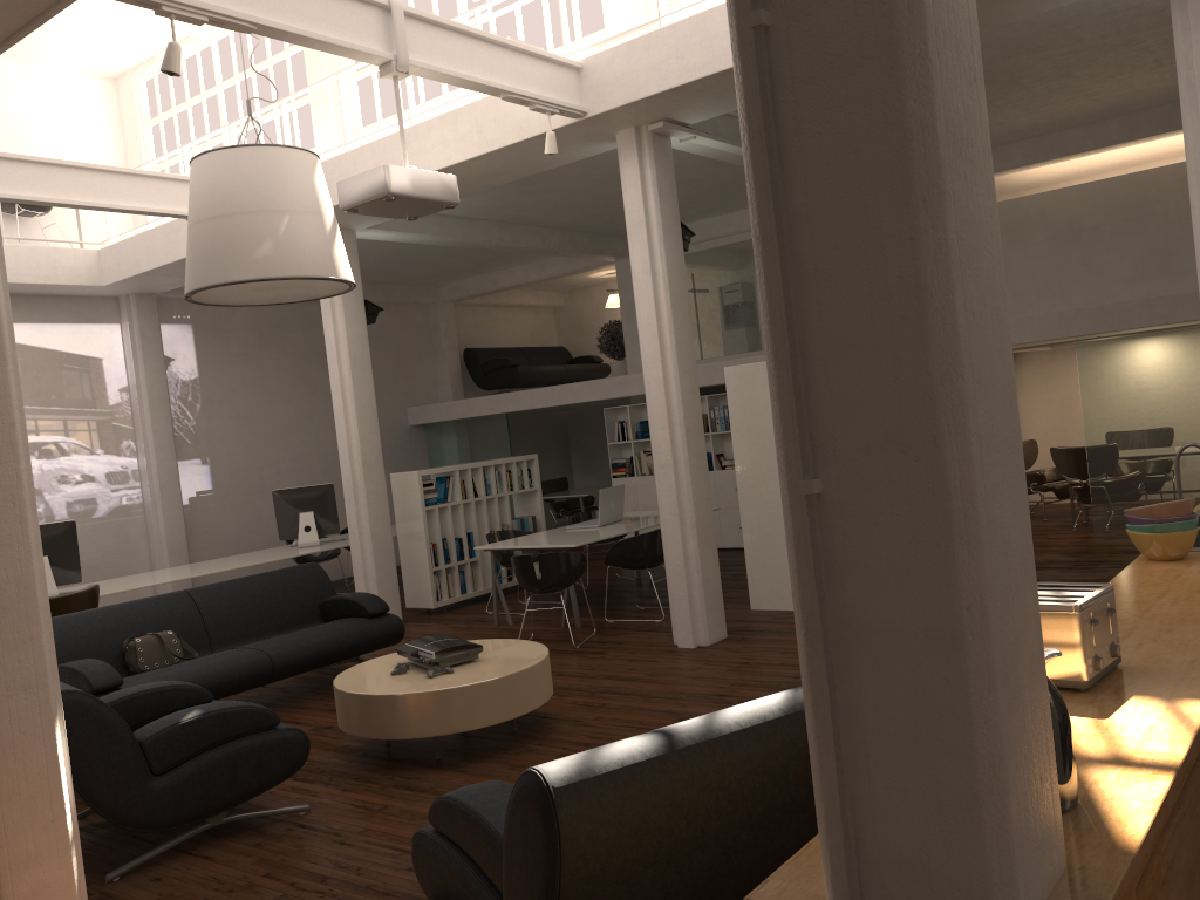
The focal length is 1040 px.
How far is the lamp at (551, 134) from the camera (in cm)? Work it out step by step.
Endpoints: (550, 113), (550, 155)
Physical span ≈ 36.2 cm
Apparent span = 155 - 113 = 42 px
Distance from the camera = focal length * physical span / apparent span = 1040 * 36.2 / 42 = 896.4 cm
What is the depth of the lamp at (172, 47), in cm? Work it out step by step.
Endpoints: (170, 14), (173, 76)
Physical span ≈ 37.5 cm
Apparent span = sqrt((173 - 170)^2 + (76 - 14)^2) = 62 px
Distance from the camera = focal length * physical span / apparent span = 1040 * 37.5 / 62 = 629.0 cm
